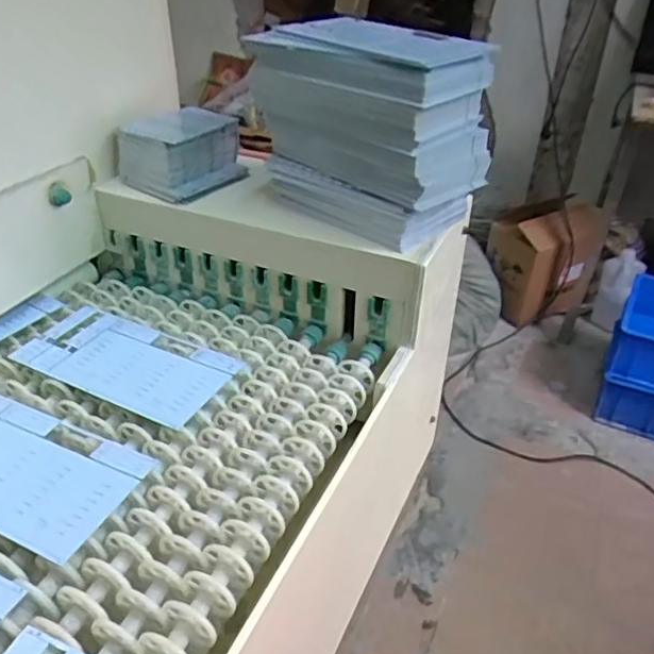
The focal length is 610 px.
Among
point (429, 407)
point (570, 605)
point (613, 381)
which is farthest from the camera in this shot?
point (613, 381)

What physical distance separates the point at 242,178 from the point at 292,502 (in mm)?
424

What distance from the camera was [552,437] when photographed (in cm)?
173.2

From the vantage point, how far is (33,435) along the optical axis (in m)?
0.523

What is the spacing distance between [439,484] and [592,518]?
383 mm

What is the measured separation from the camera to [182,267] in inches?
29.30

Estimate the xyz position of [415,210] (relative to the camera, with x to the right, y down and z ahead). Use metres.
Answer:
(0.083, -0.111, 0.579)

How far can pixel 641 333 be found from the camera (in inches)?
61.71

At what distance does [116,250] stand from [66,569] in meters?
0.450

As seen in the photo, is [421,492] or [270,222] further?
[421,492]

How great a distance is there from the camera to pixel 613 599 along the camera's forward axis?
4.534 feet

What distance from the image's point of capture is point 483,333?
6.696 ft

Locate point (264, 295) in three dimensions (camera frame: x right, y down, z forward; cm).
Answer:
(-7.3, -3.7, 71.1)

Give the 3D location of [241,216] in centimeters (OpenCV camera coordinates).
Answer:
(-9.3, -12.1, 67.0)

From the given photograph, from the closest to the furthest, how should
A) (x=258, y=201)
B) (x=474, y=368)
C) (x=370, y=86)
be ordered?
(x=370, y=86), (x=258, y=201), (x=474, y=368)

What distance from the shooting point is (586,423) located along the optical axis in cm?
175.4

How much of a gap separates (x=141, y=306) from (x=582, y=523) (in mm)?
1292

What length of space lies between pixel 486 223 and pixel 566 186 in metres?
0.288

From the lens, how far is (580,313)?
2.049 m

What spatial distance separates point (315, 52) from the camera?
58.9 cm

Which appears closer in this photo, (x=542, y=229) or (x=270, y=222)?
(x=270, y=222)

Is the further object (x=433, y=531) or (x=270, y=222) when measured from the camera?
(x=433, y=531)

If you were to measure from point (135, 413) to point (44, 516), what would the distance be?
0.405ft
